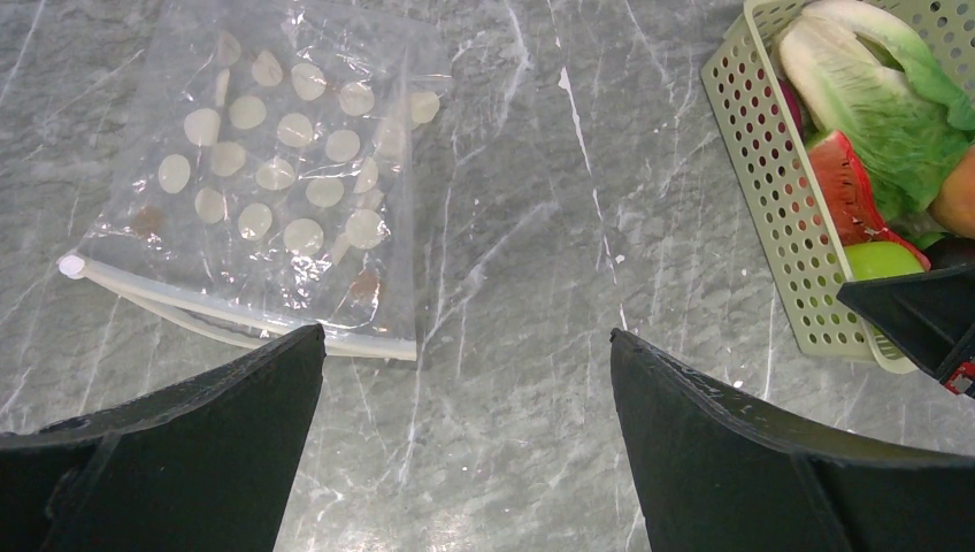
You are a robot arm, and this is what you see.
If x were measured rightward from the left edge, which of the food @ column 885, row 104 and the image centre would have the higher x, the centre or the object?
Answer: The object
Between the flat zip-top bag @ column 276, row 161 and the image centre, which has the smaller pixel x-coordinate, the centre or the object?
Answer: The object
